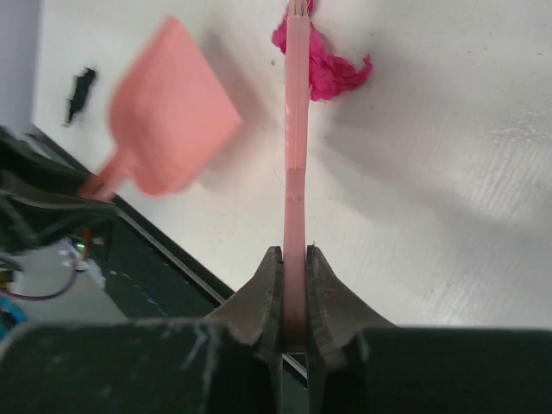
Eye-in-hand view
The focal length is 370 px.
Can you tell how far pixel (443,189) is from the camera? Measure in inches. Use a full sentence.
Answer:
The camera is separated from pixel (443,189) by 10.0 in.
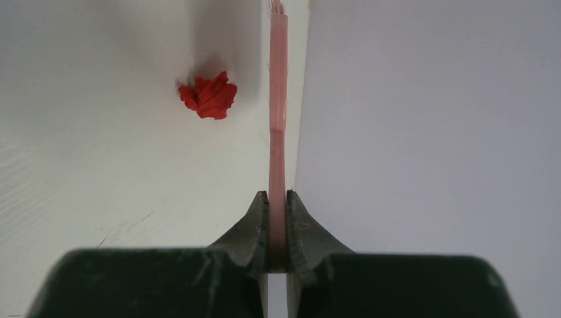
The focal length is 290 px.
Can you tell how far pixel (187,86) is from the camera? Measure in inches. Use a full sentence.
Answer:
The camera is separated from pixel (187,86) by 8.9 in.
